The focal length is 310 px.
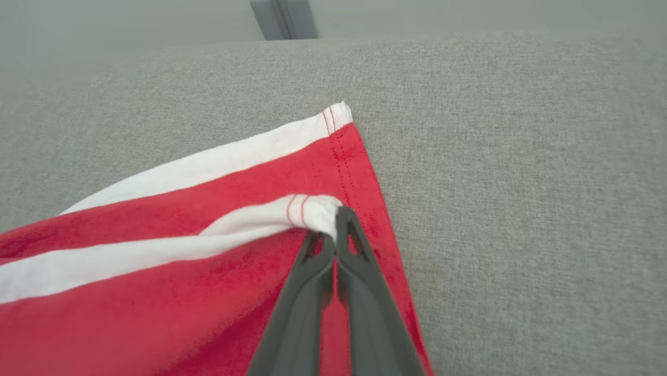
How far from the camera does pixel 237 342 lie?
0.133 m

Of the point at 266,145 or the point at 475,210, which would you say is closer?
the point at 475,210

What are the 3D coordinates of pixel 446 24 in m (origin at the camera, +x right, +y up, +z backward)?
(0.191, 0.275, -0.524)

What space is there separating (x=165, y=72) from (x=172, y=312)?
204 mm

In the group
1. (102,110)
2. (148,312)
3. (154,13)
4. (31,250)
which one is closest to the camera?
(148,312)

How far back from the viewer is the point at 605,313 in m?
0.124

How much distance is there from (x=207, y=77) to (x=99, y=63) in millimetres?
137

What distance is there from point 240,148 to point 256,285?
0.090m

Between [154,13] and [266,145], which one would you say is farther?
[154,13]

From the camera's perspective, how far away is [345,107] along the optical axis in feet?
0.633

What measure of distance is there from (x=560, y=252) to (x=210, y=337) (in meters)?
0.161

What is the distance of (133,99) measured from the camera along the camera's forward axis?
0.792ft

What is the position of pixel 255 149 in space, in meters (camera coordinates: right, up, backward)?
(-0.048, 0.024, -0.190)

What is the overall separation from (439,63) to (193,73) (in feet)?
0.624

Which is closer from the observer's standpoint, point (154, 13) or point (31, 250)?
point (31, 250)

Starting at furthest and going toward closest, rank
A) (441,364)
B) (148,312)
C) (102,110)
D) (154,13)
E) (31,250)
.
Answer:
(154,13) > (102,110) > (31,250) > (148,312) > (441,364)

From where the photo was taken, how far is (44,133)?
0.794 ft

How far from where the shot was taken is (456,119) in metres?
0.181

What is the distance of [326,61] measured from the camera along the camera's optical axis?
22.8cm

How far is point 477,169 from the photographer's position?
0.534 feet

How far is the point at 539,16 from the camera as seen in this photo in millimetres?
487

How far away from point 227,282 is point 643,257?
0.187m

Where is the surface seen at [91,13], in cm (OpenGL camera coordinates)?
(-52.3, 37.7, -63.3)
